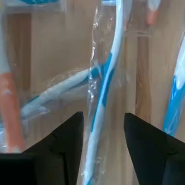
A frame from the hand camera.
The blue toothbrush at (104, 88) closer than 0.7 inches to the fingertips?
Answer:
no
